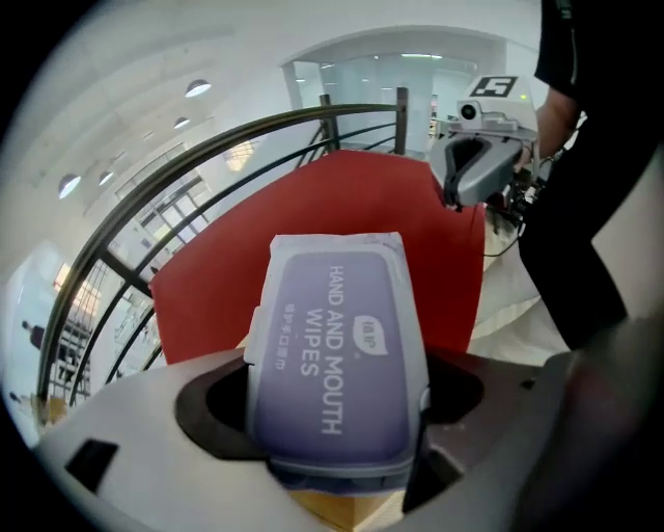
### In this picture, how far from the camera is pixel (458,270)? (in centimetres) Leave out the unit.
27.2

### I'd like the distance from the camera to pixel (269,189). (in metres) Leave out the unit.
0.606

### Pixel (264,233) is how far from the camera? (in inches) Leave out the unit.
16.8

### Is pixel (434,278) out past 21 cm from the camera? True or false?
true

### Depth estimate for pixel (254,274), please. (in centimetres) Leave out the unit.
33.9

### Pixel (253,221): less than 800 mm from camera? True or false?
true

